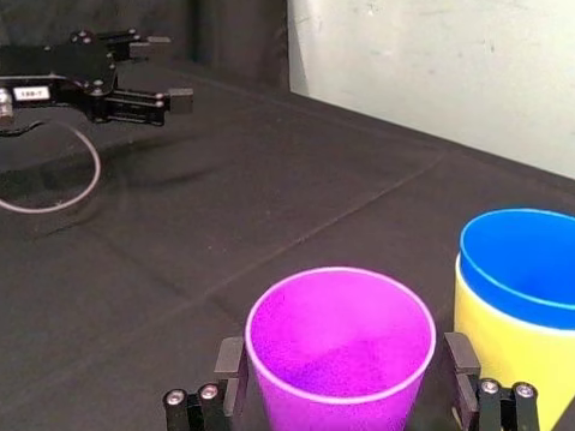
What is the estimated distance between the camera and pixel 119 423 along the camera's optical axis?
221mm

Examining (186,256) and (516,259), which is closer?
(516,259)

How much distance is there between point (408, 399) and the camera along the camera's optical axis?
0.155m

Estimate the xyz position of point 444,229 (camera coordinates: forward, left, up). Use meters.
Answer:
(0.356, -0.121, -0.011)

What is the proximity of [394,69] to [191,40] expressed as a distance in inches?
14.52

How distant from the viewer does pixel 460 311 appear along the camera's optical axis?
0.591 ft

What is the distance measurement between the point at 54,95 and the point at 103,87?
3.7 centimetres

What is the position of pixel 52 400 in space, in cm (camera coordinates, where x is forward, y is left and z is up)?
(23.4, 11.5, -9.1)

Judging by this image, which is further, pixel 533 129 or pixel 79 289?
pixel 533 129

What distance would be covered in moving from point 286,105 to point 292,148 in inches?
5.64

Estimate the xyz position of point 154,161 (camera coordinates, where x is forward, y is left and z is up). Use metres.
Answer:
(0.478, 0.131, 0.053)

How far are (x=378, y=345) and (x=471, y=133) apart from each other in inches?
26.31

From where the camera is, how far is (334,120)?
56.9 cm

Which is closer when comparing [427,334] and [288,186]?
[427,334]

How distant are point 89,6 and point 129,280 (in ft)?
1.967

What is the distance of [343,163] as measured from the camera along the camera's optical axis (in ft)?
1.521

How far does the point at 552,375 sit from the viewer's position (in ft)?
0.524

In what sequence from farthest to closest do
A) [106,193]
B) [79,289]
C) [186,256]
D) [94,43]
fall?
[106,193]
[94,43]
[186,256]
[79,289]

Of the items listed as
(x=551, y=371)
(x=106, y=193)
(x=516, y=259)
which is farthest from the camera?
(x=106, y=193)

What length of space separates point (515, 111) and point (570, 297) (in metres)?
0.591

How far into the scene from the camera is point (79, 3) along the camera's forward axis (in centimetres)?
73.9

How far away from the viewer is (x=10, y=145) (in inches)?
20.40

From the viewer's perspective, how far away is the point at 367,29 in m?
0.864
